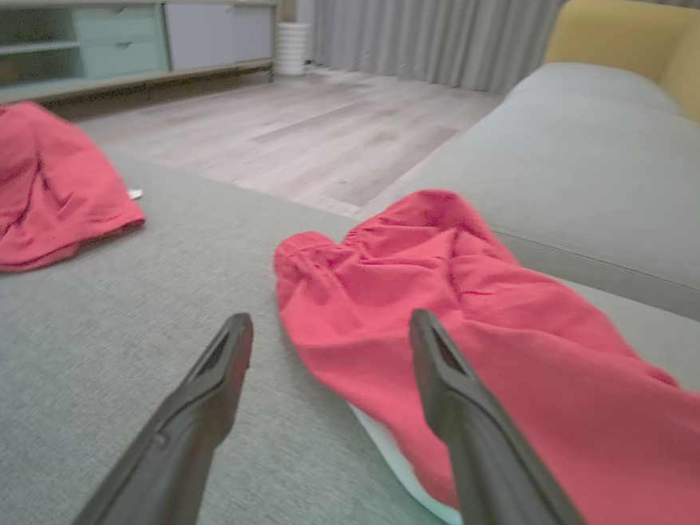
From the lens, the spot at x=698, y=34 is about 1.73 metres away.
Seen from the camera, the spot at x=13, y=17 lies at a depth of 1.60 metres.
Straight-line distance, the spot at x=201, y=166 to the spot at x=698, y=34: 2.13 metres.
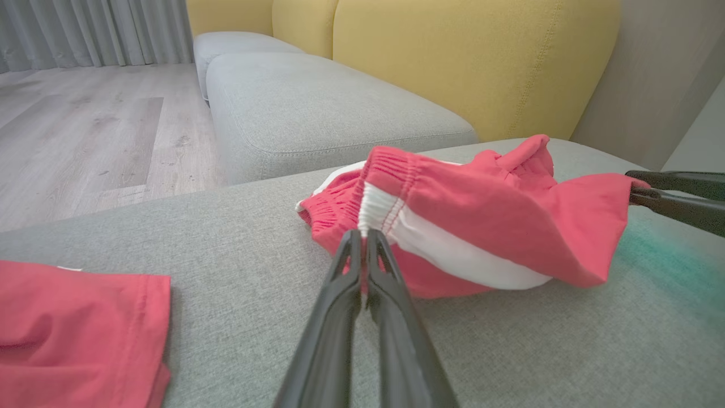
From the lens, the spot at x=562, y=243 is about 0.13 metres away.
Seen from the camera, the spot at x=73, y=319 lies at a depth of 0.13 metres.
Straight-line distance, the spot at x=562, y=243 to the spot at x=646, y=62: 0.86 metres.
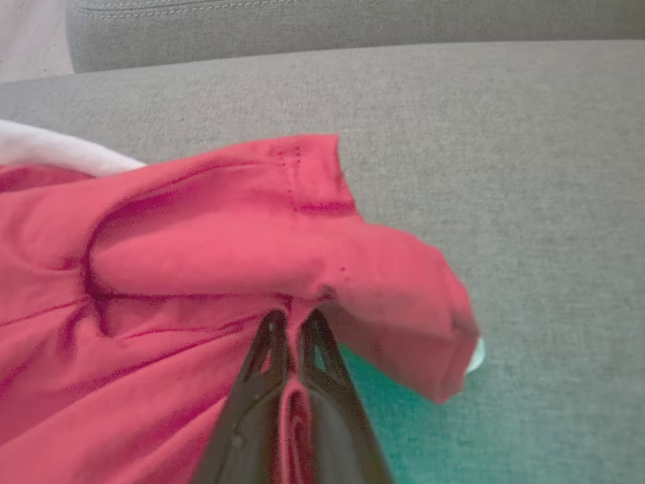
From the lens, the spot at x=21, y=328 is about 0.10 metres away.
Seen from the camera, the spot at x=637, y=419 lies at a depth of 0.12 metres.
Straight-line distance, the spot at x=637, y=419 to the spot at x=374, y=172: 0.12 metres.
